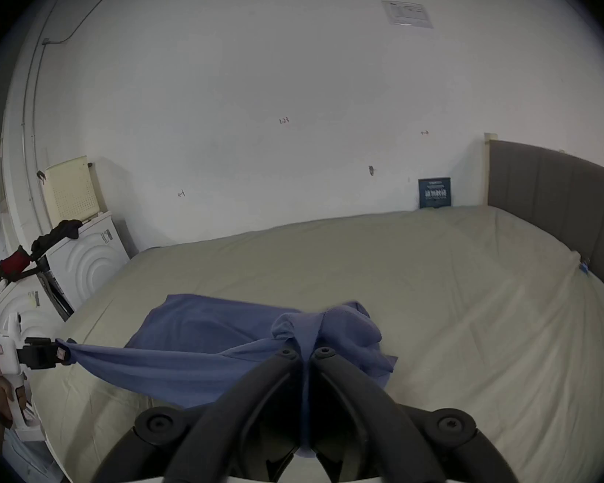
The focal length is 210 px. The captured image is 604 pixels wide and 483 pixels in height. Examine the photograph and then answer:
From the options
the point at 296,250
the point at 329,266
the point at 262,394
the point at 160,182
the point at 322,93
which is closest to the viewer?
the point at 262,394

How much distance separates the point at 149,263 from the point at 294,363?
3.622ft

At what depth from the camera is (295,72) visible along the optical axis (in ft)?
2.309

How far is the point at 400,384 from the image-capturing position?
8.95 inches

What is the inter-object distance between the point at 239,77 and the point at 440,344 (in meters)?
1.140

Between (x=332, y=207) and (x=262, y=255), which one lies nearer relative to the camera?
(x=262, y=255)

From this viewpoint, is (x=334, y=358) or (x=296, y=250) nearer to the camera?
(x=334, y=358)

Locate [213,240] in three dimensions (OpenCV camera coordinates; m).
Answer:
(-0.434, -0.008, 0.969)

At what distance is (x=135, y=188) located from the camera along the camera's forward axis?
102.2 centimetres

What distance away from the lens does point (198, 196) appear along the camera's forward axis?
1000mm

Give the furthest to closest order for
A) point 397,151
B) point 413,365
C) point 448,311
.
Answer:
point 397,151 → point 448,311 → point 413,365

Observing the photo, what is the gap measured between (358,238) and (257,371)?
624mm

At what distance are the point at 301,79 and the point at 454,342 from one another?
3.295 ft

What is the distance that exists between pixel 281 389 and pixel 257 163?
95.2 cm

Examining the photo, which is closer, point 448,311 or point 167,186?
point 448,311

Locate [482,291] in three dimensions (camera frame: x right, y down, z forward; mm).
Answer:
(374, 99, 316)

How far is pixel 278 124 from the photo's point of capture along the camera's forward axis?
0.815 m

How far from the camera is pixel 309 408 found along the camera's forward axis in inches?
3.15

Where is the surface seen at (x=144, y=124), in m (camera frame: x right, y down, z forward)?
(-0.896, -0.678, 0.844)

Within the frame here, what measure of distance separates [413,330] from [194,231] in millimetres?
1155

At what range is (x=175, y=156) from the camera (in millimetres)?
917

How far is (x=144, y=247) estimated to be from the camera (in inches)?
47.86

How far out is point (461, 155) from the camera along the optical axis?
2.437ft
